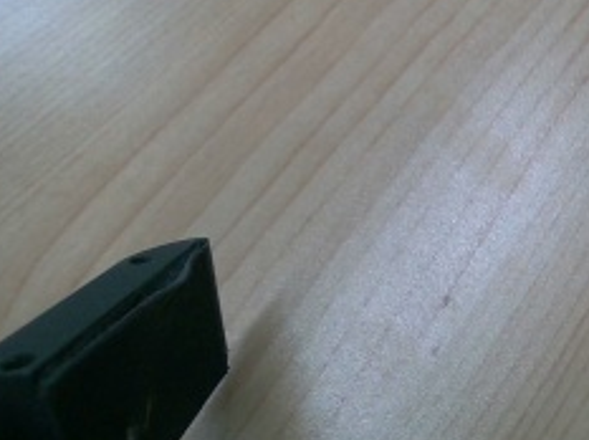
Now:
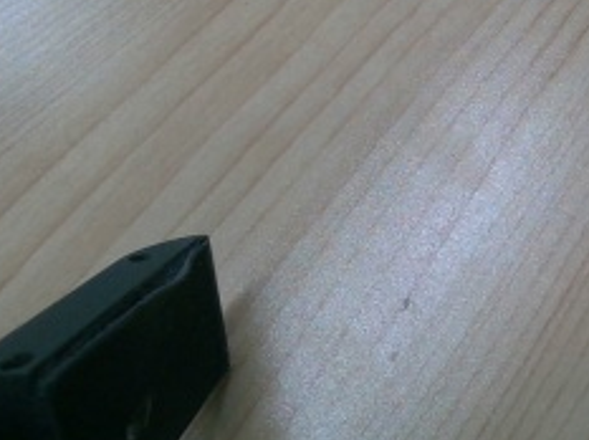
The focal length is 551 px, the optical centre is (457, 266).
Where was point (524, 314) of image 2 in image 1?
[559, 311]
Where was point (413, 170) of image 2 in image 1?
[451, 173]
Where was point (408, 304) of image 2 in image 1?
[448, 301]
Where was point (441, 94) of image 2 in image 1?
[477, 99]
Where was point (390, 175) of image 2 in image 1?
[430, 178]
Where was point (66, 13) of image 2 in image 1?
[127, 30]
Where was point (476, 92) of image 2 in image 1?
[512, 96]
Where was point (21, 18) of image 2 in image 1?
[87, 36]
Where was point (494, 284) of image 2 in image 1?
[530, 282]
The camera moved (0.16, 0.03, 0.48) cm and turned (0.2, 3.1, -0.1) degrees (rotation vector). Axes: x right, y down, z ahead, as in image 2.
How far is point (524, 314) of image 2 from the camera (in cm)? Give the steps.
Same point in image 1: (559, 311)
Lens distortion: small
Without the rotation = (559, 311) rotated by (-0.2, -3.1, 0.1) degrees = (528, 313)
Disparity in x = 528 - 524 = 4 px, too small to triangulate
Estimated depth: about 10.0 cm
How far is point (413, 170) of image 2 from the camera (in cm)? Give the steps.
Same point in image 1: (451, 173)
Lens distortion: small
Without the rotation = (451, 173) rotated by (-0.2, -3.1, 0.1) degrees = (421, 175)
Disparity in x = 421 - 413 = 8 px, too small to triangulate
Estimated depth: about 11.2 cm
